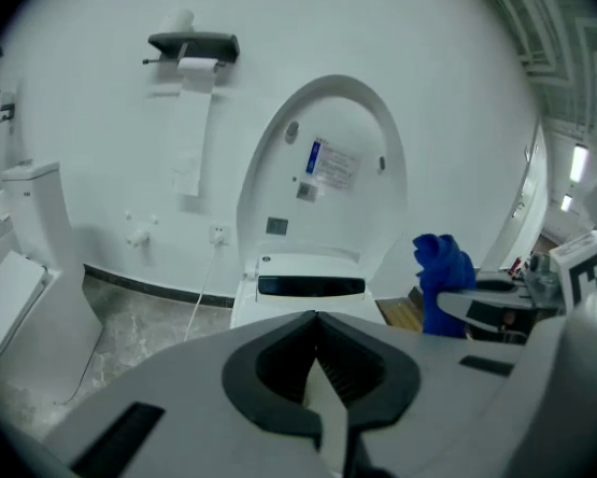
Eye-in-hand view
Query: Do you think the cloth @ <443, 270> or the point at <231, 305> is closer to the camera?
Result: The cloth @ <443, 270>
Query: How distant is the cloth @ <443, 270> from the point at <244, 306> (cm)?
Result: 35.7 cm
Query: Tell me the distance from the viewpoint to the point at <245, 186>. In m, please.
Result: 0.289 m
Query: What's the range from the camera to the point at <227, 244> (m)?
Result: 0.637 m
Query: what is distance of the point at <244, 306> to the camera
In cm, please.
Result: 33.9 cm
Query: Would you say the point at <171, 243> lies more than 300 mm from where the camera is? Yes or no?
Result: Yes
